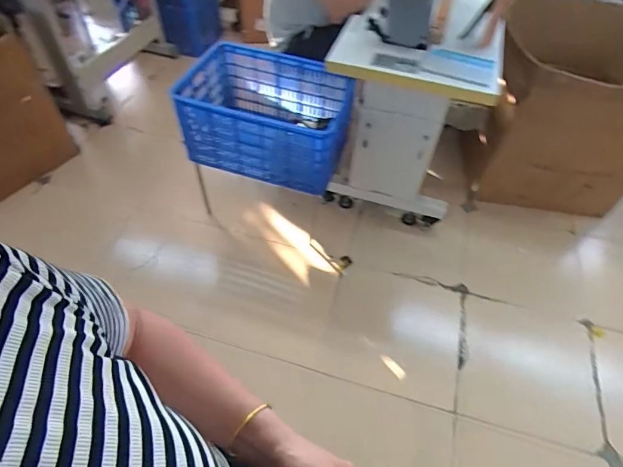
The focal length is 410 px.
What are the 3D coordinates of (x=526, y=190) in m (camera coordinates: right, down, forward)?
(0.982, -0.195, 1.855)

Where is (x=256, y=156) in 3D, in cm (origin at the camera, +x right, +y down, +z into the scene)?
(-20.1, -28.1, 147.4)

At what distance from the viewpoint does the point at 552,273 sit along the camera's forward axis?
2109 mm

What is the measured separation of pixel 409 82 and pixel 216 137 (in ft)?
2.275

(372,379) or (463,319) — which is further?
(463,319)

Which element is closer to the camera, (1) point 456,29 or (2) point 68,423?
(2) point 68,423

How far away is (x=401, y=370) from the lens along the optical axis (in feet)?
4.695

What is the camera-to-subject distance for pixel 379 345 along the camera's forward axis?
145.8 cm

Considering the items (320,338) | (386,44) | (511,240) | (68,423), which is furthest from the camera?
(511,240)

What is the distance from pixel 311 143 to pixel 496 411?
1.089m

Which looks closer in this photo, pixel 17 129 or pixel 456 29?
pixel 456 29

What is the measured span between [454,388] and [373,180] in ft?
2.929

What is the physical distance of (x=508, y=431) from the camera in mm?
1306

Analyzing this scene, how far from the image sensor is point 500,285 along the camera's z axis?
2.175 meters

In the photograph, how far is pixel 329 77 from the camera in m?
1.506

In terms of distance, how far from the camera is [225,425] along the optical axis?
1.335 feet

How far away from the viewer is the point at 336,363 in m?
1.449

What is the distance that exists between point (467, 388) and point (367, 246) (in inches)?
33.12

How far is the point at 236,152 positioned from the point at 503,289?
1.604 metres

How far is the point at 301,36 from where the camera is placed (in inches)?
67.51

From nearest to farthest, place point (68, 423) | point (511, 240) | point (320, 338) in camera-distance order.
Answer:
point (68, 423) < point (320, 338) < point (511, 240)

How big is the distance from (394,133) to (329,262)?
590mm

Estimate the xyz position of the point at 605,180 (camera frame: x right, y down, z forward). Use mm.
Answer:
(1257, -228, 1729)
